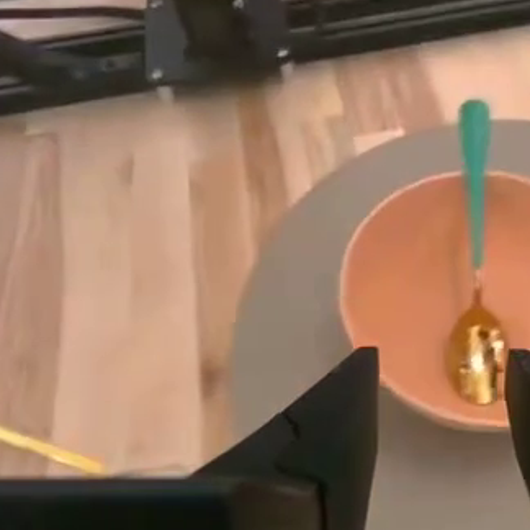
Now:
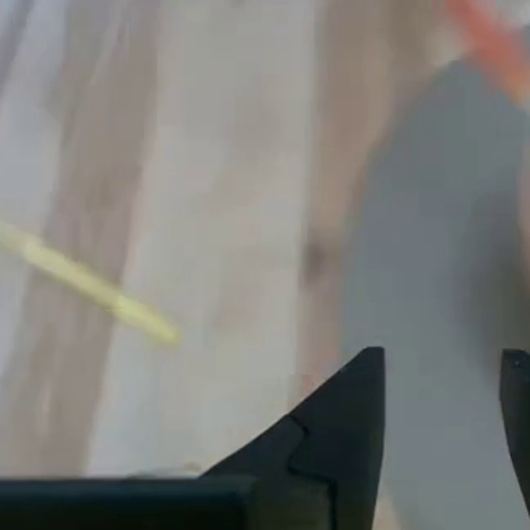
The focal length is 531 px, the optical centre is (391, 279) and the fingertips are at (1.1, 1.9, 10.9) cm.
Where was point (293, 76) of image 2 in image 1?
[177, 236]
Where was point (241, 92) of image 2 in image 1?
[135, 258]
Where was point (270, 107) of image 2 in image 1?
[161, 266]
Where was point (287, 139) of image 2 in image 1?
[177, 293]
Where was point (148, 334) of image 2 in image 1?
[78, 470]
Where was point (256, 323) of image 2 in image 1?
[167, 442]
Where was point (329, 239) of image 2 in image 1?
[220, 361]
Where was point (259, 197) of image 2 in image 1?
[159, 340]
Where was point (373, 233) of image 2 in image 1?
[254, 348]
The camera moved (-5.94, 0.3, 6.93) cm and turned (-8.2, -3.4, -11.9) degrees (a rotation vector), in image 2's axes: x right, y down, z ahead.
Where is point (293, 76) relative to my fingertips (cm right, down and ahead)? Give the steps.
Same point in image 1: (177, 236)
Lens distortion: small
Without the rotation = (177, 236) rotated by (8.2, 3.4, 11.9) degrees = (229, 120)
Disparity in x = 229 - 293 = -64 px
Pixels from centre = 229 - 391 = -162 px
Depth = (focal length * move right - pixels from centre * move ahead) / disparity = (531 * (-5.94) - (-162) * 6.93) / (-64) = (-3154.14 - (-1122.66)) / (-64) = -2031.48 / (-64) = 31.7 cm
Right of the camera = (x - centre x) * depth / focal length = (293 - 391) * 31.7 / 531 = -5.9 cm
Down from the camera = (y - centre y) * depth / focal length = (76 - 279) * 31.7 / 531 = -12.1 cm
From the fingertips = (right, down, depth) - fingertips = (-5.9, -12.1, 31.7) - (1.1, 1.9, 10.9) = (-7.0, -14.0, 20.8) cm
If I closed now, would that point be between the fingertips? no
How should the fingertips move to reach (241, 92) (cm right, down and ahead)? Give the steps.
Same point in image 1: (135, 258)
Lens distortion: small
Without the rotation = (135, 258) rotated by (8.2, 3.4, 11.9) degrees = (185, 134)
Disparity in x = 185 - 241 = -56 px
Pixels from centre = 185 - 391 = -206 px
Depth = (focal length * move right - pixels from centre * move ahead) / disparity = (531 * (-5.94) - (-206) * 6.93) / (-56) = (-3154.14 - (-1427.58)) / (-56) = -1726.56 / (-56) = 30.8 cm
Right of the camera: about -8.8 cm
Down from the camera: about -10.9 cm
From the fingertips = (right, down, depth) - fingertips = (-8.8, -10.9, 30.8) - (1.1, 1.9, 10.9) = (-9.9, -12.8, 19.9) cm
If I closed now, would that point be between the fingertips? no
